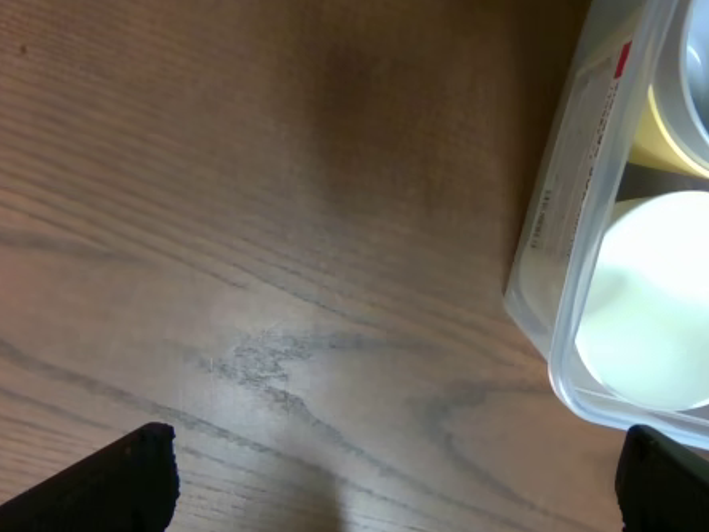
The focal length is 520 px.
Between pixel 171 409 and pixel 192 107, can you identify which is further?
pixel 171 409

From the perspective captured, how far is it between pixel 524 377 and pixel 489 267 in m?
0.061

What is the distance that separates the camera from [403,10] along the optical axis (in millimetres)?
236

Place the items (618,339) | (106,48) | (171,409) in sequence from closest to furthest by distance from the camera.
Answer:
(618,339), (106,48), (171,409)

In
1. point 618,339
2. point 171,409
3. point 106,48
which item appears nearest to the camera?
point 618,339

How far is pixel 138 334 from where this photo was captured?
0.257 metres

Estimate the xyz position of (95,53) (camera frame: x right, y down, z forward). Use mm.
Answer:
(-115, -94, 238)

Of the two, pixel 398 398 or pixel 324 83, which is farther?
pixel 398 398

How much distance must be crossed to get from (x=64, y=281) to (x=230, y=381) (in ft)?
0.296

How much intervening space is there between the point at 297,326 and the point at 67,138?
0.443ft

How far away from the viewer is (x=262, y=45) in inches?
9.36

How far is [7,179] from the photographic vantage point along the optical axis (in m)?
0.246

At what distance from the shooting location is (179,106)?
0.241m

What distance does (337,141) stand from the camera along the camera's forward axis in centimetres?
24.4

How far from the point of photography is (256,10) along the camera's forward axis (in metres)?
0.236

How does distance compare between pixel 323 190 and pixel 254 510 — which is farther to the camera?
pixel 254 510

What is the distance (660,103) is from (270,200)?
0.165 meters

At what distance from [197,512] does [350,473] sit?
81mm

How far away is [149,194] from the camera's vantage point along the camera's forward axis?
247 millimetres

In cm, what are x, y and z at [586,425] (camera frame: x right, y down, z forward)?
(12.3, 8.5, 26.6)

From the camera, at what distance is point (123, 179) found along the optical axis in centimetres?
24.6

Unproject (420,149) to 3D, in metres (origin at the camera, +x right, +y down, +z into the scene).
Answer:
(0.032, -0.055, 0.245)
